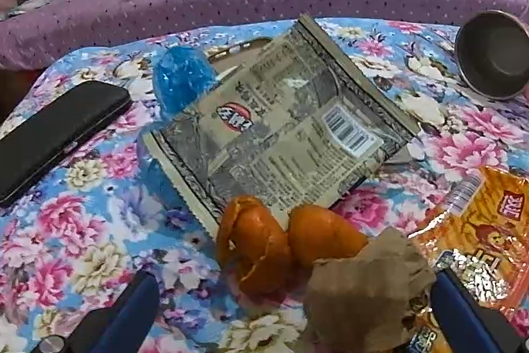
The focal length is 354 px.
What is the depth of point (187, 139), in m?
0.19
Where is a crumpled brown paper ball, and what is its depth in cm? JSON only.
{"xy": [368, 302], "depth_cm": 10.5}
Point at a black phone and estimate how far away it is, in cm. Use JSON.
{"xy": [53, 139], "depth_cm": 23.7}
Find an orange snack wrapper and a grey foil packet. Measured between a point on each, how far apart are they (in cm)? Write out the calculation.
Orange snack wrapper: at (492, 242), depth ≈ 15.9 cm
Grey foil packet: at (286, 126), depth ≈ 19.1 cm
Offset in the image plane ≈ 12.3 cm
Depth offset = 19.1 - 15.9 = 3.2 cm
Total distance = √(offset in the image plane² + depth offset²) = √(12.3² + 3.2²) = 12.7 cm
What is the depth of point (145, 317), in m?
0.10
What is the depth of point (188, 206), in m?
0.18
